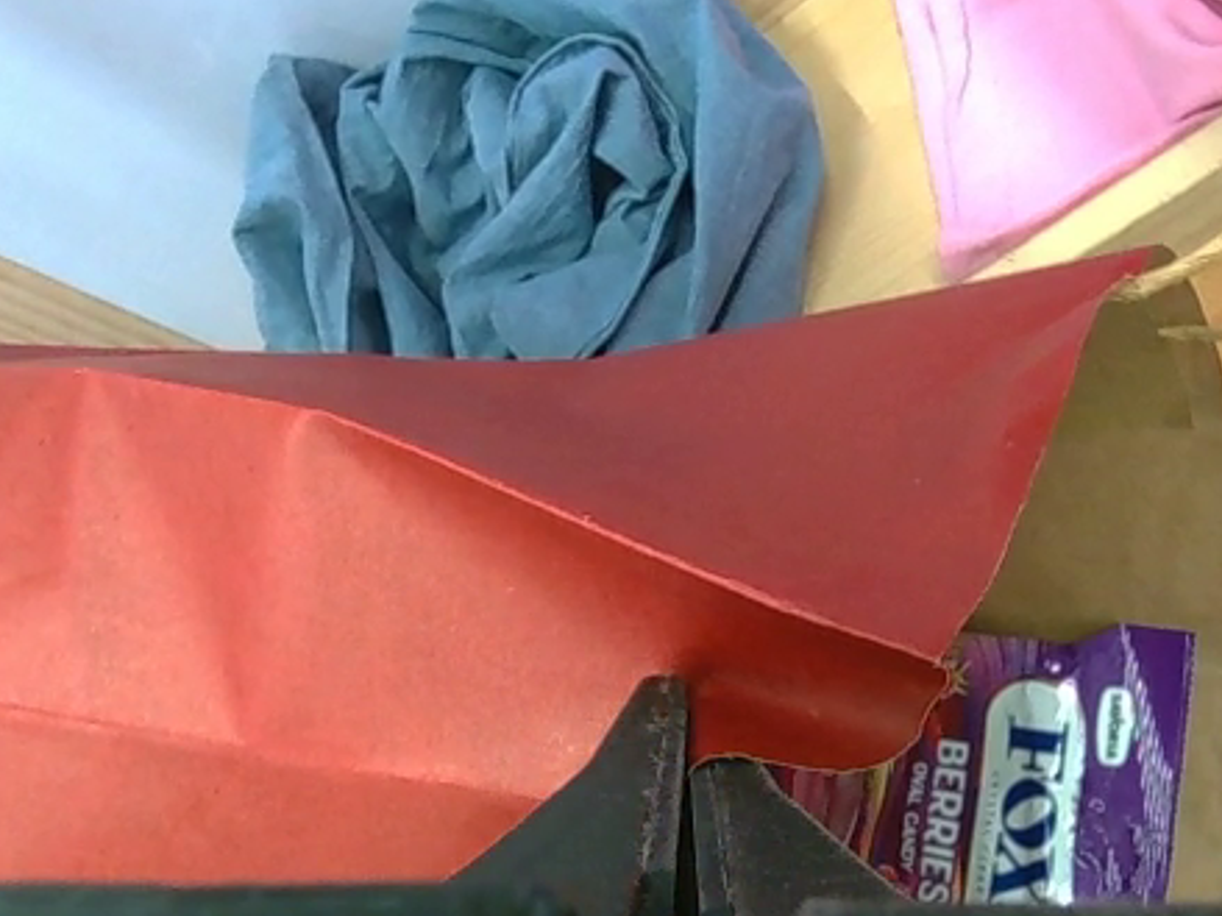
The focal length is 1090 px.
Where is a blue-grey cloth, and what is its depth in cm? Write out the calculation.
Pixel: (577, 171)
Edges: (243, 208), (809, 100)
Size in the image = sqrt((809 - 243)^2 + (208 - 100)^2) = 576 px
True size: about 23.0 cm
Distance = focal length * true size / size in the image = 1090 * 23.0 / 576 = 43.5 cm
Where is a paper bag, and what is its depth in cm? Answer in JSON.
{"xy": [137, 616], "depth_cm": 16.5}
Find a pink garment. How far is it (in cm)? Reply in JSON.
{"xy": [1078, 32], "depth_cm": 40.8}
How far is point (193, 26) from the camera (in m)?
0.467
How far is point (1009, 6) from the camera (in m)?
0.432
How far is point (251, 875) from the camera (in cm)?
15.8
